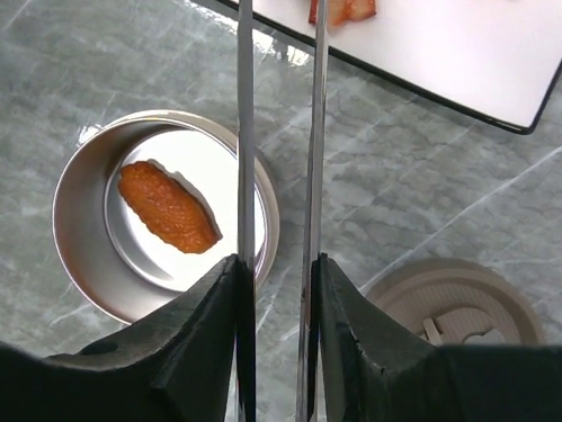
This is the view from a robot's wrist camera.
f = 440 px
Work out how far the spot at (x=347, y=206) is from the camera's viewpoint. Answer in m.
0.266
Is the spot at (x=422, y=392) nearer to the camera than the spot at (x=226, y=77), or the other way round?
spot at (x=422, y=392)
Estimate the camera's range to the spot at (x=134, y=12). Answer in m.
0.256
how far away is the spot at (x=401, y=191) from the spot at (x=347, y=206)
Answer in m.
0.033
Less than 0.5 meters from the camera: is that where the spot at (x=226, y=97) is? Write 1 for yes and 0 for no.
1
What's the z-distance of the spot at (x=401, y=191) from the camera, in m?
0.261
